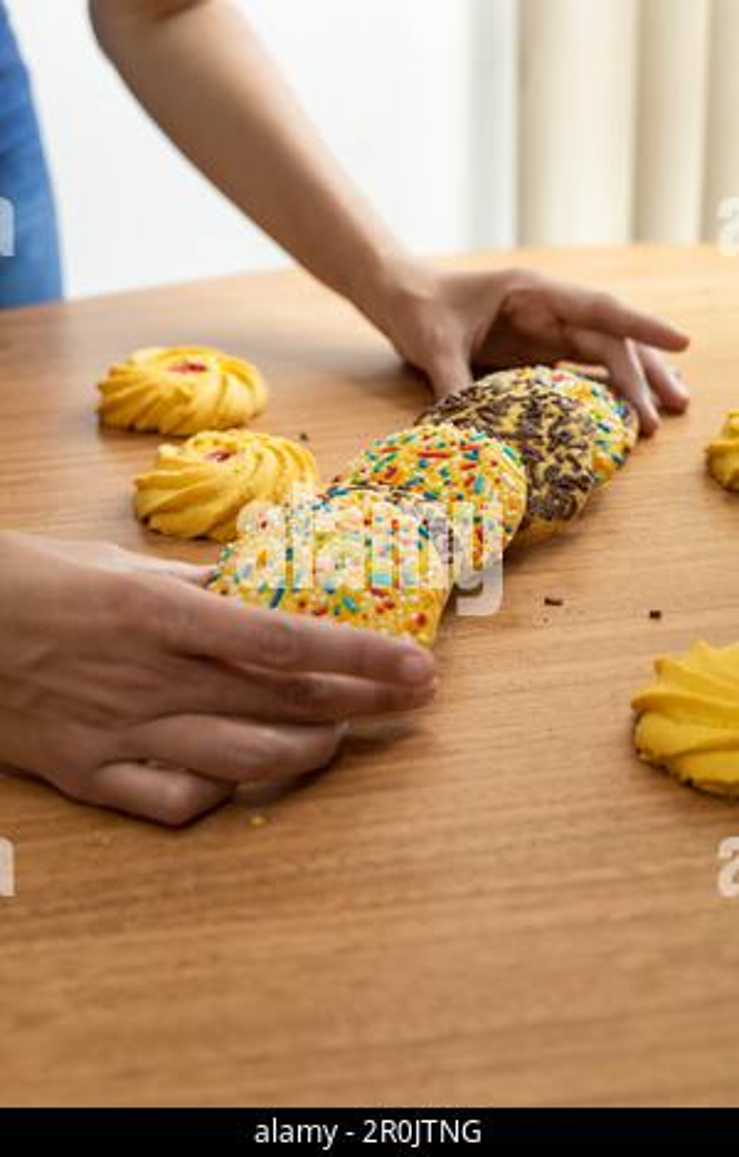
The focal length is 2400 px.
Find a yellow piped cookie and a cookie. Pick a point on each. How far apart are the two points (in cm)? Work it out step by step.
Yellow piped cookie: pixel (218, 481), depth ~ 86.0 cm
Cookie: pixel (338, 564), depth ~ 74.8 cm
Difference in the image plane ~ 5.4 cm
Depth difference = 86.0 - 74.8 = 11.2 cm
Total distance = sqrt(difference in the image plane**2 + depth difference**2) = sqrt(5.4**2 + 11.2**2) = 12.4 cm
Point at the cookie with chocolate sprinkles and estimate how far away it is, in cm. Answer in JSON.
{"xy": [535, 441], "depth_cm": 85.5}
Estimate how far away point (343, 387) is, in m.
0.998
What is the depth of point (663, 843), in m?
0.683
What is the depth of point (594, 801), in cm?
69.9
